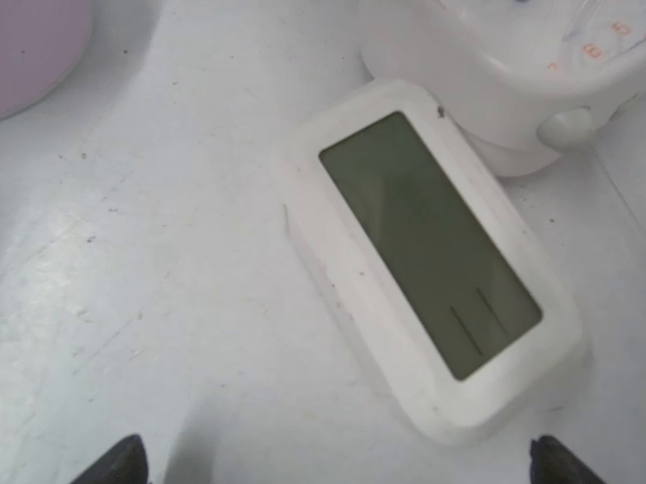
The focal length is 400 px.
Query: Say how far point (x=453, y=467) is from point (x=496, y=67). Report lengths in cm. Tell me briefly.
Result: Straight-line distance, point (x=453, y=467) to point (x=496, y=67): 10 cm.
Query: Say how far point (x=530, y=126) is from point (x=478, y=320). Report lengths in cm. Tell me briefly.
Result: Straight-line distance, point (x=530, y=126) to point (x=478, y=320): 5 cm.
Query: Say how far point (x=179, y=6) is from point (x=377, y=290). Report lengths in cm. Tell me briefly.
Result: Straight-line distance, point (x=179, y=6) to point (x=377, y=290): 13 cm.
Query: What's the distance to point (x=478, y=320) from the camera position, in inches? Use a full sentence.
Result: The camera is separated from point (x=478, y=320) by 4 in.
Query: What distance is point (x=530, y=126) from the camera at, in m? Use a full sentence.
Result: Measured from the camera, point (x=530, y=126) is 0.11 m away.
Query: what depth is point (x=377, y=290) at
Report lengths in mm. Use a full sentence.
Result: The distance between the lens and point (x=377, y=290) is 98 mm.
